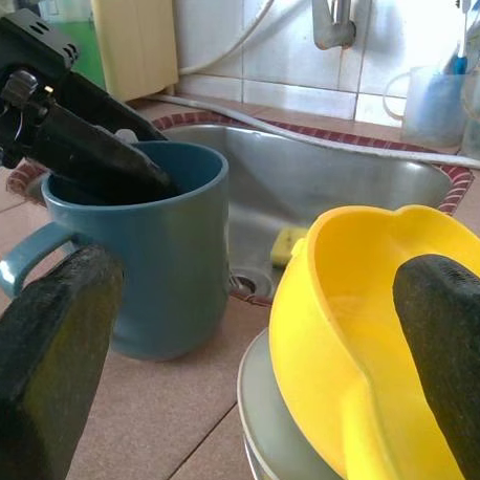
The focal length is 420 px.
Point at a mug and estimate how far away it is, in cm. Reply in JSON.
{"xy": [170, 241], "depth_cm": 17.1}
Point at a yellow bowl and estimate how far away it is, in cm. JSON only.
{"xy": [346, 374], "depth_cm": 9.7}
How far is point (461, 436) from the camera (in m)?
0.073
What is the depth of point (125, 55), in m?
0.607
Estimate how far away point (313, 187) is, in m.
0.571
